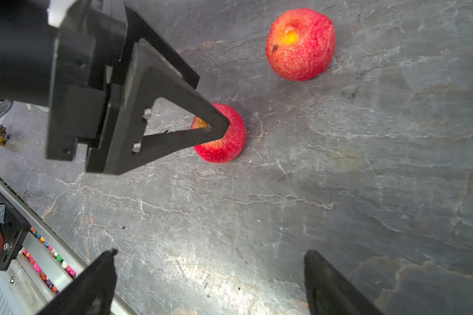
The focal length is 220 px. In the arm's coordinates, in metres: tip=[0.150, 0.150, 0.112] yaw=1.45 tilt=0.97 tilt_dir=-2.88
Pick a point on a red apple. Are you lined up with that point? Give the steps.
Red apple: at (301, 37)
Spot straight below the gripper: (266, 250)
Offset right in the image ≈ 0.056 m
Offset up in the image ≈ 0.147 m
Image right, in the arm's axes = (cos(yaw), sin(yaw)) = (cos(1.45), sin(1.45)) = (0.121, 0.993)
Image up, in the arm's axes = (-sin(yaw), cos(yaw)) = (-0.993, 0.121)
Move = offset right × image right + offset up × image up = 0.056 × (0.121, 0.993) + 0.147 × (-0.993, 0.121) = (-0.139, 0.073) m
New position = tip + move = (0.150, 0.150) + (-0.139, 0.073) = (0.011, 0.223) m
Distance to move = √((-0.139)² + 0.073²) = 0.157 m
Lined up (within 0.02 m)? 0.157 ≥ 0.02, so no
